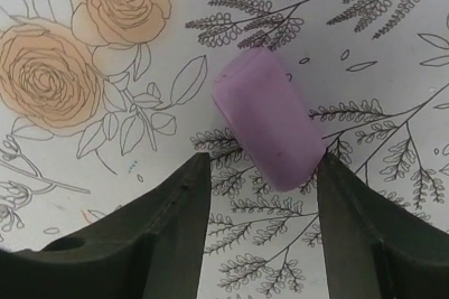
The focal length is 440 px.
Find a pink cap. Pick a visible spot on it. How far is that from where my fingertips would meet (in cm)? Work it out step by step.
Where the fingertips would meet: at (263, 162), depth: about 14.9 cm
Pink cap: at (256, 97), depth: about 12.2 cm
Ahead = object depth - fingertip depth = 12.2 - 14.9 = -2.7 cm
Right of the fingertips: about -0.2 cm
Down from the fingertips: about -2.1 cm
Distance = sqrt(ahead^2 + right^2 + down^2) = sqrt((-2.7)^2 + (-0.2)^2 + (-2.1)^2) = 3.4 cm
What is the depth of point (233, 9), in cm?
13.1
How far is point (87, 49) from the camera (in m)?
0.14
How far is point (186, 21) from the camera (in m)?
0.13
